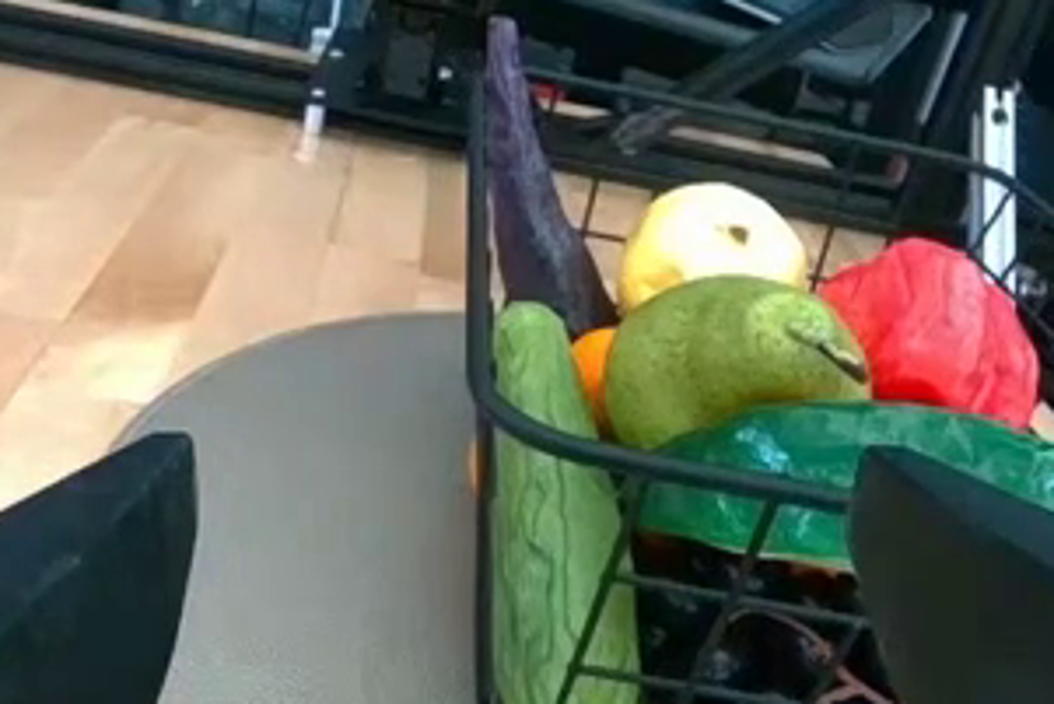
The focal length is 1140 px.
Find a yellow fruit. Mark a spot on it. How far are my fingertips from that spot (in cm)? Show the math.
Where the fingertips would meet: pixel (531, 495), depth: about 11.0 cm
Yellow fruit: pixel (716, 232), depth: about 43.6 cm
Ahead = object depth - fingertip depth = 43.6 - 11.0 = 32.6 cm
Right of the fingertips: about 10.1 cm
Down from the fingertips: about -4.4 cm
Distance = sqrt(ahead^2 + right^2 + down^2) = sqrt(32.6^2 + 10.1^2 + (-4.4)^2) = 34.4 cm
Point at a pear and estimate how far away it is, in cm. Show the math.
Pixel: (740, 341)
Opposite edges: (607, 379), (842, 324)
Span in the image = sqrt((842 - 607)^2 + (379 - 324)^2) = 241 px
True span: about 7.1 cm
Depth = focal length * true span / span in the image = 1140 * 7.1 / 241 = 33.6 cm
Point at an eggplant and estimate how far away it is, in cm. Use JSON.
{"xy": [544, 257], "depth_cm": 43.9}
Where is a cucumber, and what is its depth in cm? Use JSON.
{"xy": [551, 527], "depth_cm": 31.6}
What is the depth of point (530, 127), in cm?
44.5
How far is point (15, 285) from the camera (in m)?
0.48
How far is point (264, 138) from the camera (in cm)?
73.0
